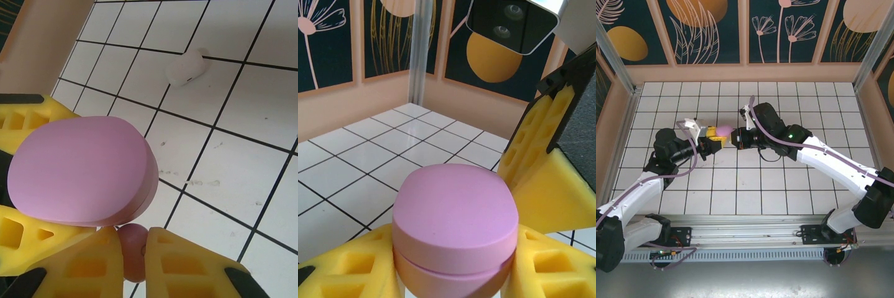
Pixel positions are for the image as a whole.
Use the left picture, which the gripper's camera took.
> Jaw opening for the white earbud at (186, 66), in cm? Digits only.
4.2
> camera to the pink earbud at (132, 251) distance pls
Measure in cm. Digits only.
8.3
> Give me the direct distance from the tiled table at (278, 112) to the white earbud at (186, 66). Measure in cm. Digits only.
14.4
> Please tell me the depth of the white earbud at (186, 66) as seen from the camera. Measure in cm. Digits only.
37.0
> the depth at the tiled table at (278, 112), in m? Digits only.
0.301
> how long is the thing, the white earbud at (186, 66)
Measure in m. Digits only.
0.059
